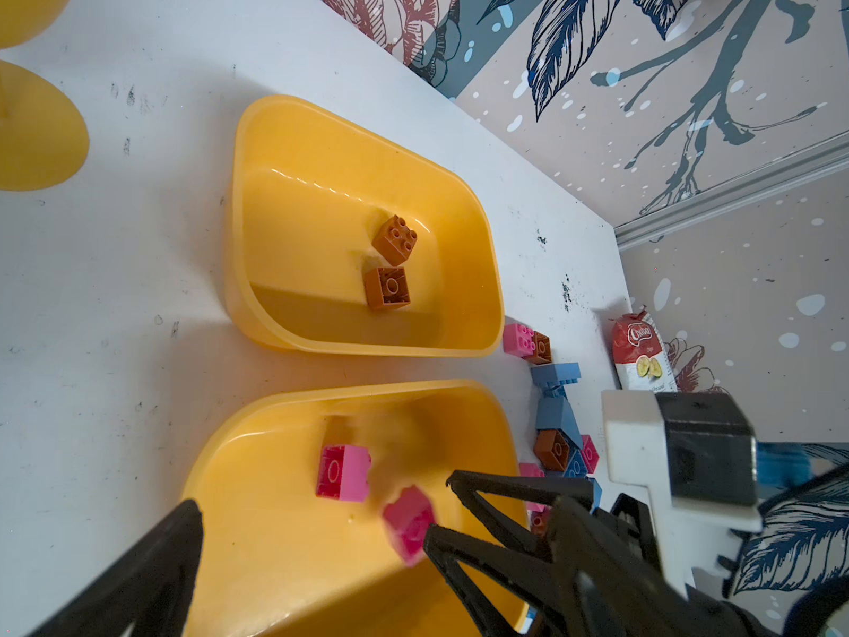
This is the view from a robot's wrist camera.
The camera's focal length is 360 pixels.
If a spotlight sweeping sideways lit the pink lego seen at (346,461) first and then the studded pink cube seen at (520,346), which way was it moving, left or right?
Right
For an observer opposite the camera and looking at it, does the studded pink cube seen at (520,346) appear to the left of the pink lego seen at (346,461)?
Yes
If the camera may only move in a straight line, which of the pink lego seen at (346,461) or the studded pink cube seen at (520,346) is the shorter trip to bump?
The pink lego
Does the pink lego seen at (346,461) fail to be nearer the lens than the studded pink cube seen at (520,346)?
No
